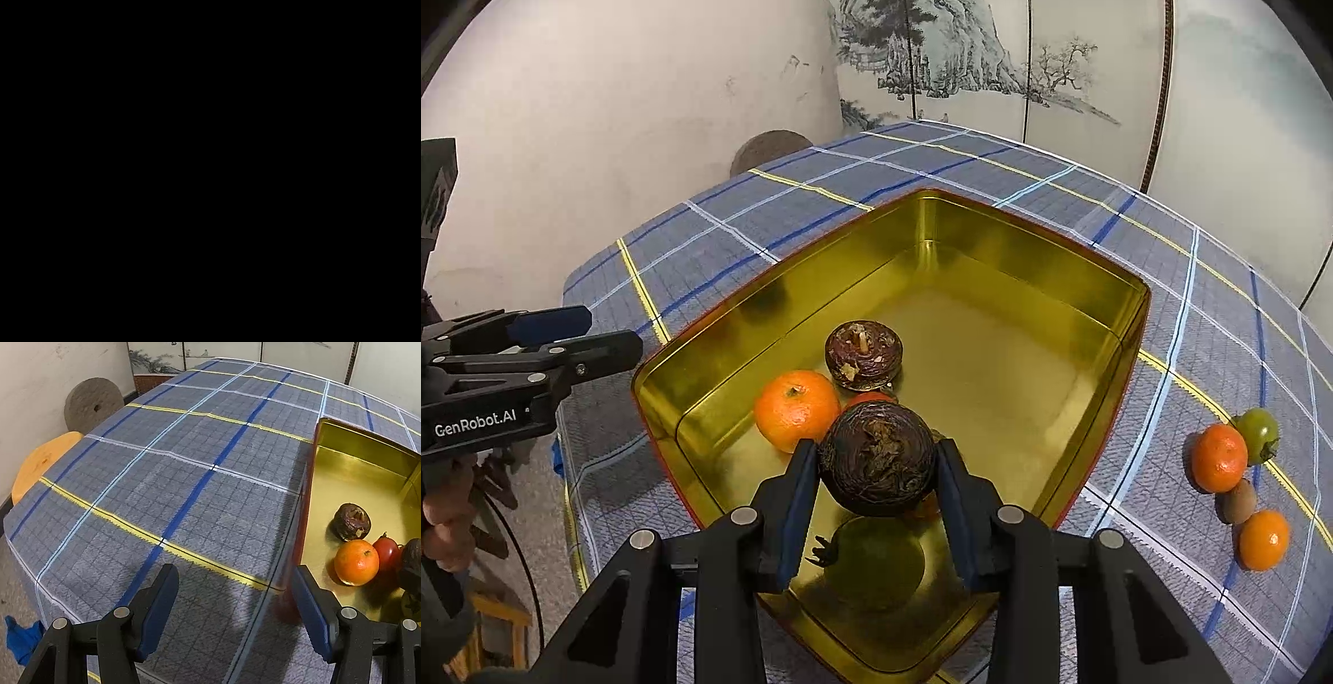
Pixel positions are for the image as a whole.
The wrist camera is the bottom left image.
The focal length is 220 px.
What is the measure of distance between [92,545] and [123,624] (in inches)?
6.31

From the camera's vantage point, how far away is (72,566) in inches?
7.43

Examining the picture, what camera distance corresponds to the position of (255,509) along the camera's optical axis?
0.716ft

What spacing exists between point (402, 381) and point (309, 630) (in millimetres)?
987

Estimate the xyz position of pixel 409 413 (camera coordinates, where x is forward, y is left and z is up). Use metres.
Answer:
(0.376, -0.529, 0.270)

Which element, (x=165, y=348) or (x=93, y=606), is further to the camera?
(x=165, y=348)

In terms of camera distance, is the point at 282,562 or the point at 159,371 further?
the point at 159,371

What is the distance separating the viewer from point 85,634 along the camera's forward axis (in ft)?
0.220

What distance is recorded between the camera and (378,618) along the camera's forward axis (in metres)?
0.138

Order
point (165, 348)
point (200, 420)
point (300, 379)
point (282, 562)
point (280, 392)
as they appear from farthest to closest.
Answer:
point (165, 348), point (300, 379), point (280, 392), point (200, 420), point (282, 562)

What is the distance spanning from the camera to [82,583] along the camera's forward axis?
0.178 meters

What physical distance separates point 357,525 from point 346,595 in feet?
0.212

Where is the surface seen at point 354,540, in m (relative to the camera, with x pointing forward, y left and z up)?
(0.159, -0.120, -0.024)

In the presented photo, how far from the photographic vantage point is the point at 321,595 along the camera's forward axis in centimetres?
8.1

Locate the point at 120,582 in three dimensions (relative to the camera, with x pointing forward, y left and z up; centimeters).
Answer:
(18.0, 8.1, -6.1)

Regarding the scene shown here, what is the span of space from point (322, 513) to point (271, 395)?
28.5 centimetres

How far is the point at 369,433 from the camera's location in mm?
220

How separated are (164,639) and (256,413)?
334 millimetres

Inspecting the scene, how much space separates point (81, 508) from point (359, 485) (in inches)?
13.32

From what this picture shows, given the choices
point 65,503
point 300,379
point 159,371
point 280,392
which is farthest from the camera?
point 159,371

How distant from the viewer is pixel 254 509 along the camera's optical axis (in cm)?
21.8

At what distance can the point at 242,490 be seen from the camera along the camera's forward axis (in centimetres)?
23.4
